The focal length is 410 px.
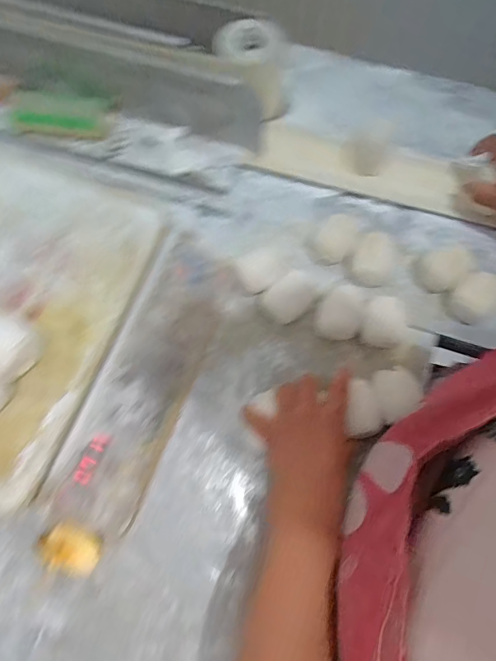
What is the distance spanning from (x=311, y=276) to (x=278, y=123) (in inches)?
8.63

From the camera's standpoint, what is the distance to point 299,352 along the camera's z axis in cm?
50.1

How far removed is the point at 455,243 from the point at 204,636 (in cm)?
54.2

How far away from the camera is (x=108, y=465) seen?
425mm

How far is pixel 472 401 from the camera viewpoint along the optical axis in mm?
302

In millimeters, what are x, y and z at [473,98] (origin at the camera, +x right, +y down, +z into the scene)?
(331, -339, 607)

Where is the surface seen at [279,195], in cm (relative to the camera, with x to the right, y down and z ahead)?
(4.4, -18.3, 56.8)

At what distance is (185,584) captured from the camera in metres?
0.43

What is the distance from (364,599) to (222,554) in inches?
8.27

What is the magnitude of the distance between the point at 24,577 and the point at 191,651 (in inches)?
7.59

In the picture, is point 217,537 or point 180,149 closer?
point 217,537

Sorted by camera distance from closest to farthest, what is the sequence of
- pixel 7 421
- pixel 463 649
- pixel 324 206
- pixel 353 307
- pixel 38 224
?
pixel 463 649 < pixel 7 421 < pixel 38 224 < pixel 353 307 < pixel 324 206

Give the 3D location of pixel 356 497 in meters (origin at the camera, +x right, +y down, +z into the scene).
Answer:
(0.095, 0.147, 0.357)

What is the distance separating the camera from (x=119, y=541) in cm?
43.6

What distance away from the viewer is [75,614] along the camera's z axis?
426mm

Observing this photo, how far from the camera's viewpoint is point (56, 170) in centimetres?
45.0

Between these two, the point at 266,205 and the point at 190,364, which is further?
the point at 266,205

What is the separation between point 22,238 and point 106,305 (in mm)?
116

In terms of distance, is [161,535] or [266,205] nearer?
[161,535]

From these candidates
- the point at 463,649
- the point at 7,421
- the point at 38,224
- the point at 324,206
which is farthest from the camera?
the point at 324,206

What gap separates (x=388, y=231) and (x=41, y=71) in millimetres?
503

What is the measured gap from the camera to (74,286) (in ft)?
1.38

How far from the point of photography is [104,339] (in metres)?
0.42
